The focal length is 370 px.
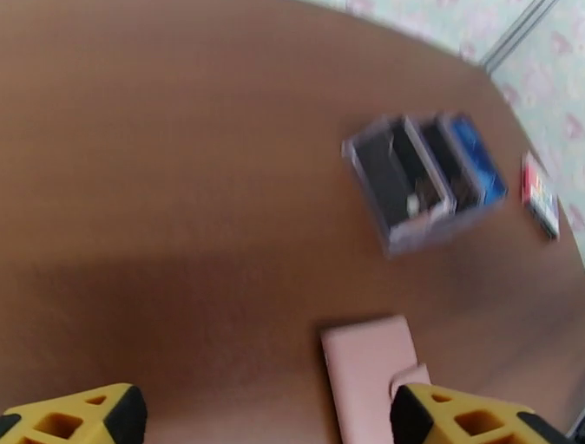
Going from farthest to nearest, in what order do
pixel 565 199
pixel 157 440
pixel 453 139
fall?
pixel 565 199 → pixel 453 139 → pixel 157 440

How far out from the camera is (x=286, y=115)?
1.010 ft

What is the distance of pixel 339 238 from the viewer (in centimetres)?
27.1

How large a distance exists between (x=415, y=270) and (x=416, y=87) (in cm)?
26.9

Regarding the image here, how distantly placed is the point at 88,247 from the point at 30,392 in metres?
0.096

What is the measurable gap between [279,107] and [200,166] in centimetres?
10.0

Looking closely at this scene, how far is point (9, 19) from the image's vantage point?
0.761ft

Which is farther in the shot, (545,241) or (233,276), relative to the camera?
(545,241)

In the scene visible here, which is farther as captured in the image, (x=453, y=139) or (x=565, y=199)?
(x=565, y=199)

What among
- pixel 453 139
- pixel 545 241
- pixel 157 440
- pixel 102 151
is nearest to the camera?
pixel 157 440

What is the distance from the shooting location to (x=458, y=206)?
0.277 meters

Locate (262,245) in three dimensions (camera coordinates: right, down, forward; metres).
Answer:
(-0.020, 0.016, 0.243)

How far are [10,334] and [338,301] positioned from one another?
21.3cm

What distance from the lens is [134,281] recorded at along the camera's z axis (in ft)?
0.646

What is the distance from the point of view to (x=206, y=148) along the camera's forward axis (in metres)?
0.258

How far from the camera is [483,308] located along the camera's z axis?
306 millimetres

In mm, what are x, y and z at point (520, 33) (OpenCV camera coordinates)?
(523, -423, 607)

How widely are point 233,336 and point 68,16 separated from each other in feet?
1.100

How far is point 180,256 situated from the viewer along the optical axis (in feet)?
0.708

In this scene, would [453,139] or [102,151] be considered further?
[453,139]

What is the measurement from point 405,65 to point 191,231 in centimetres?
39.0

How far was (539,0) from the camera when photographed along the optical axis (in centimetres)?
52.8

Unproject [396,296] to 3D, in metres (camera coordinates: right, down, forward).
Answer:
(0.080, 0.057, 0.270)
